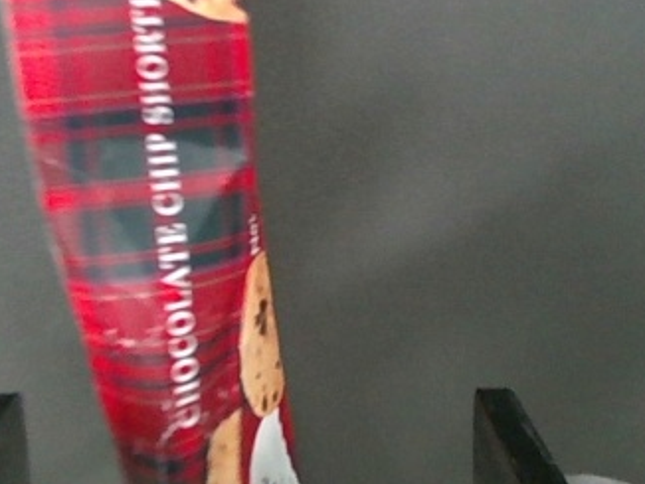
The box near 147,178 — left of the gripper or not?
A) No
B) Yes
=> B
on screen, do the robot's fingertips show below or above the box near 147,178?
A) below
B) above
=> A
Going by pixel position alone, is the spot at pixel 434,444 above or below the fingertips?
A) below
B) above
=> A
